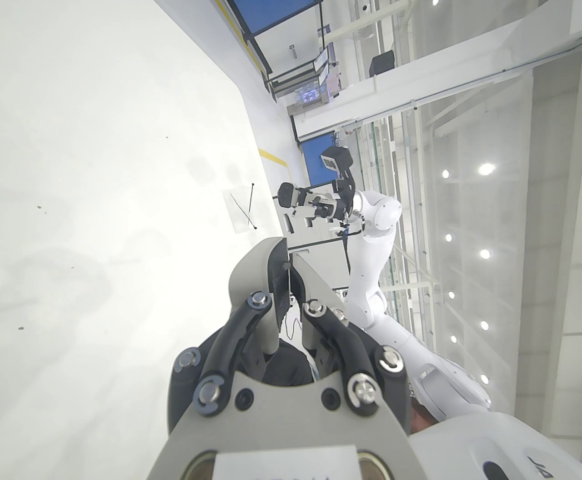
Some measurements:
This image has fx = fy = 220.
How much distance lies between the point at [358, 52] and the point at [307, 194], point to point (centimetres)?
approx 486.7 centimetres
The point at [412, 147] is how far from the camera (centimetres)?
The depth is 431.7 centimetres.
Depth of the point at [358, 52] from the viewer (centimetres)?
The camera is 361.1 centimetres from the point at [358, 52].
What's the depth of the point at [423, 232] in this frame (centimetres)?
It's roughly 474.9 centimetres from the lens.
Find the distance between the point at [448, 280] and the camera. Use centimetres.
444.4 centimetres or so.
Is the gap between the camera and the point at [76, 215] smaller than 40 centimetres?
Yep
